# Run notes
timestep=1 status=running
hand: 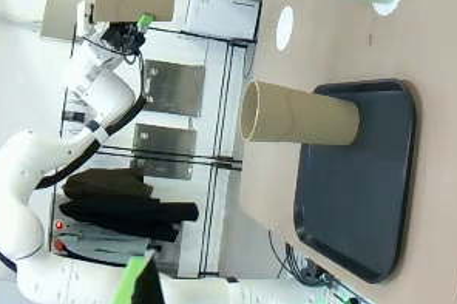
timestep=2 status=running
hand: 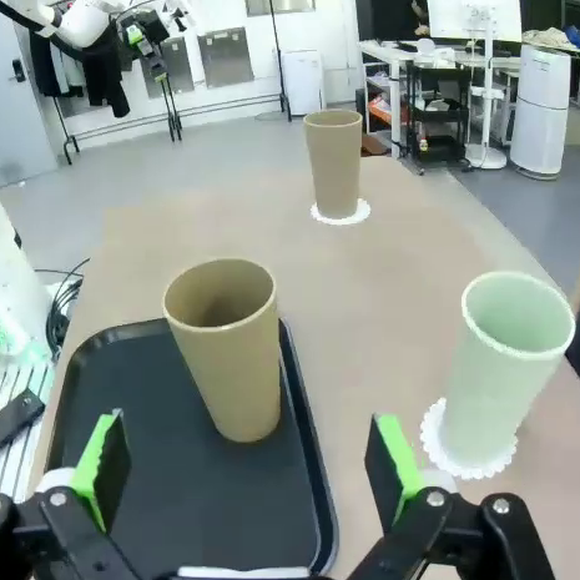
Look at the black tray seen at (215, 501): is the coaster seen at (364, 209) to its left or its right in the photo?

right

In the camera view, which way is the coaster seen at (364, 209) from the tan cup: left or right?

right

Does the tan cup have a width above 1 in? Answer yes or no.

yes

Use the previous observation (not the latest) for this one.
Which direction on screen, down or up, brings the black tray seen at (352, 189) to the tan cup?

up

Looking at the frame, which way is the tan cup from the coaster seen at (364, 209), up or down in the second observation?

down

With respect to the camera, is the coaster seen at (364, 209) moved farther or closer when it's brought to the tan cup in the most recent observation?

closer

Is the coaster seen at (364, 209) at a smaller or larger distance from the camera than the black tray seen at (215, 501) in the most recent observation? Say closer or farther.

farther

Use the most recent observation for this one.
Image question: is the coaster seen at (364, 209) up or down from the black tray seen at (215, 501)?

up

